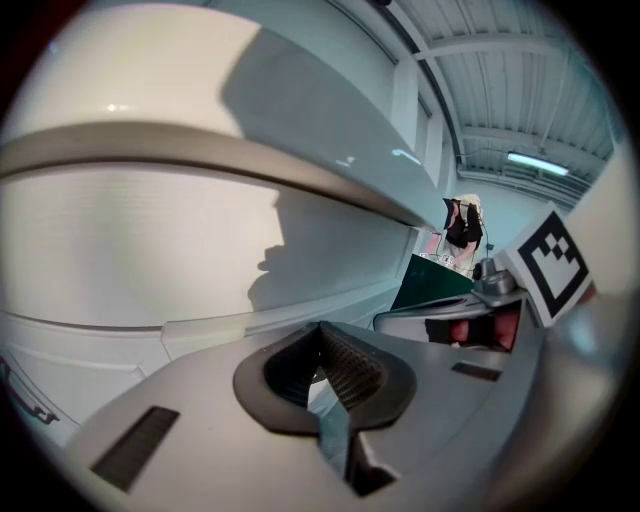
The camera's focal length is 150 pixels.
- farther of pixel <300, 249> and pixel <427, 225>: pixel <427, 225>
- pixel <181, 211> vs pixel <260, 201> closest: pixel <181, 211>
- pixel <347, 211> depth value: 133 millimetres
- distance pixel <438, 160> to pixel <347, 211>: 2494 millimetres
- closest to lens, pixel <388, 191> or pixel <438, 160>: pixel <388, 191>
